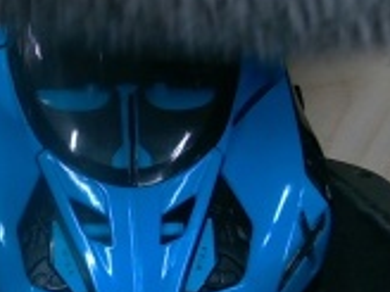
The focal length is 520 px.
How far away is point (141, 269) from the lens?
74mm

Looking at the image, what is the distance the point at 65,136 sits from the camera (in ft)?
0.260

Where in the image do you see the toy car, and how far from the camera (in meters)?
[134, 231], 0.076 meters

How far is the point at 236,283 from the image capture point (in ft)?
0.254

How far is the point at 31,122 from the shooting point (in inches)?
3.12

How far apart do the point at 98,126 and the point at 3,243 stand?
0.91 inches

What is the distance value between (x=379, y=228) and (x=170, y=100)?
3.5cm

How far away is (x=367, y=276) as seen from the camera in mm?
80

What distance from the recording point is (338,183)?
87 mm

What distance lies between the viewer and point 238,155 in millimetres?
84

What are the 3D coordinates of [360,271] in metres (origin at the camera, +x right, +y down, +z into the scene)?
(0.023, 0.018, 0.082)

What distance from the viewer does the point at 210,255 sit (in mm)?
78

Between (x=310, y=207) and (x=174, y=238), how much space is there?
0.070 feet

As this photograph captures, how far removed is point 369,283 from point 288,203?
1.6 cm

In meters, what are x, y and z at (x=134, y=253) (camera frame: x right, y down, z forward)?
(-0.009, 0.016, 0.075)
